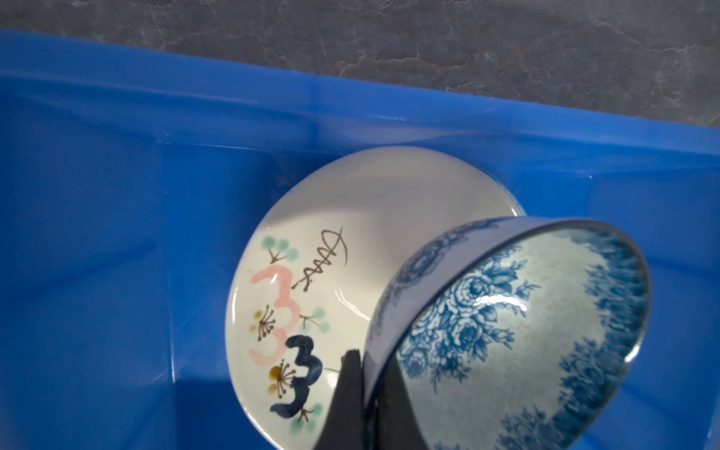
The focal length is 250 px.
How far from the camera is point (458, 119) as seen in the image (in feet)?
0.310

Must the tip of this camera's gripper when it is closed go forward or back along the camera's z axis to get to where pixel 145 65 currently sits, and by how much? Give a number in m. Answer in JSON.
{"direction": "back", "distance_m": 0.020}

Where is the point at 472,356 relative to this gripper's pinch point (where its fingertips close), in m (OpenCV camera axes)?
(0.058, 0.016, 0.039)

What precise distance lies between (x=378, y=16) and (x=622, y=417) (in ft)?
1.112

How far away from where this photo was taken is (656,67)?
0.229 meters

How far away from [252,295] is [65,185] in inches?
3.40

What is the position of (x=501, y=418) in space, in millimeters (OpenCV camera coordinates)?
(67, 90, 123)

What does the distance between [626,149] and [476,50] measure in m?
0.122

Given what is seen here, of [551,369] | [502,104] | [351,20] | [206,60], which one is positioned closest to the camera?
[206,60]

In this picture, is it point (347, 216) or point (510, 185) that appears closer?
point (347, 216)

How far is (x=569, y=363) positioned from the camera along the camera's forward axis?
4.78 inches

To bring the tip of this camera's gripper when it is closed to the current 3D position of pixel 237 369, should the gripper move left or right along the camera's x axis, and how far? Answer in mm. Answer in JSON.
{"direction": "left", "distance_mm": 70}

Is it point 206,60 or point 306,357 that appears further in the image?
point 306,357

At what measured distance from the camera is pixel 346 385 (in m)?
0.071

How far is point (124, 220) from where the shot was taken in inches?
5.09

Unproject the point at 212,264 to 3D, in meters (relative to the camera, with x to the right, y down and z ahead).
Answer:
(-0.103, 0.027, 0.172)

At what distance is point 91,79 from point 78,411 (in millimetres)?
126

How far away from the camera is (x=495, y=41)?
195mm

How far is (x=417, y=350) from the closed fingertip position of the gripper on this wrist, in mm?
45

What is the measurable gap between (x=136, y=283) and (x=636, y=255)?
0.770 feet

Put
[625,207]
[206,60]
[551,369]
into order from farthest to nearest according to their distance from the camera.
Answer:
[625,207] → [551,369] → [206,60]

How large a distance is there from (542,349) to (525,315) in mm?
17

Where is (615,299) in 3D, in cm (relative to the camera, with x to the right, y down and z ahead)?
(10.8, 3.2, 11.0)

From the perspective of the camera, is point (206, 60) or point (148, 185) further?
point (148, 185)

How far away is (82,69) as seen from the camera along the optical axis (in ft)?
0.233

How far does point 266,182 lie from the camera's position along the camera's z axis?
0.171 metres

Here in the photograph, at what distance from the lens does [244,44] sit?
0.163m
